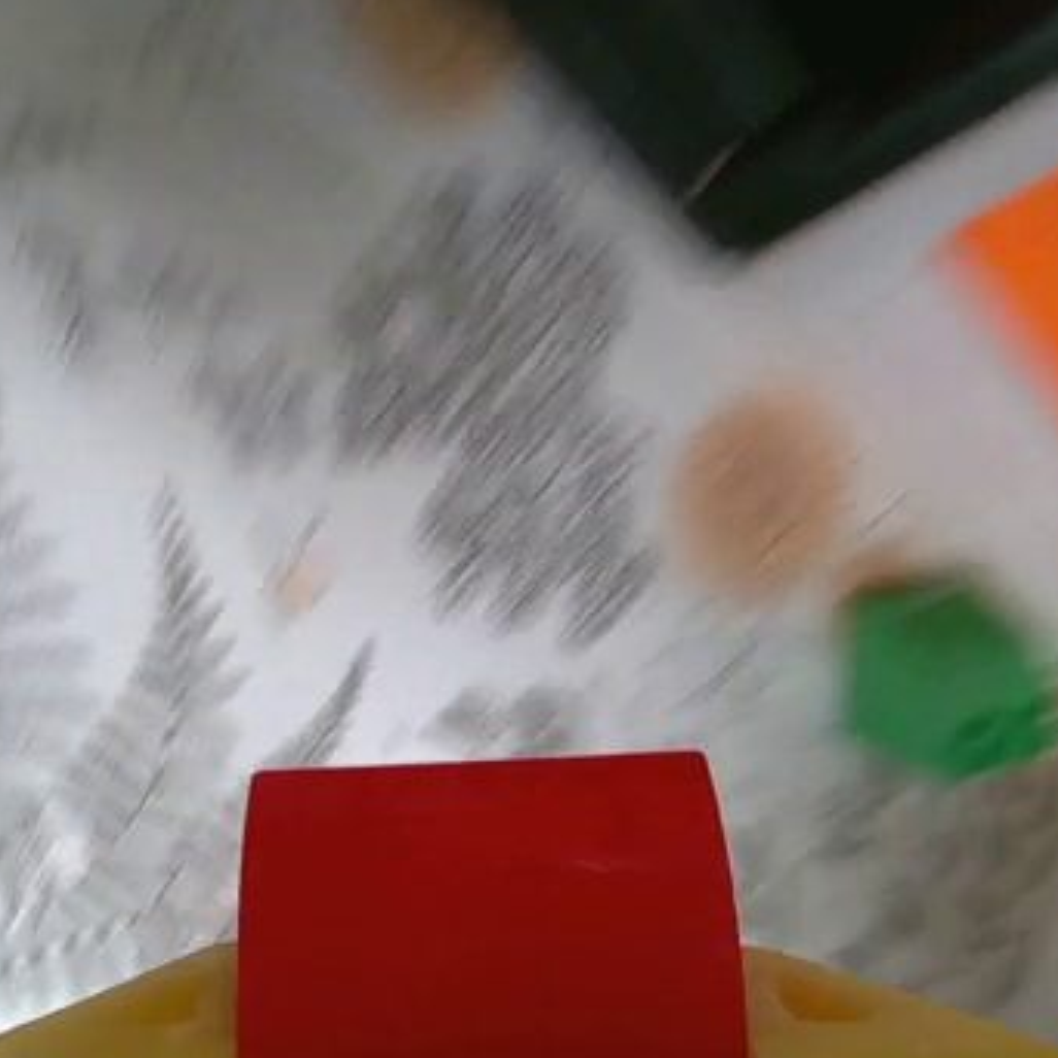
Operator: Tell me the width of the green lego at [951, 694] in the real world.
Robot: 4 centimetres
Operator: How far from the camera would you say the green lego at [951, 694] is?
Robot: 23 centimetres
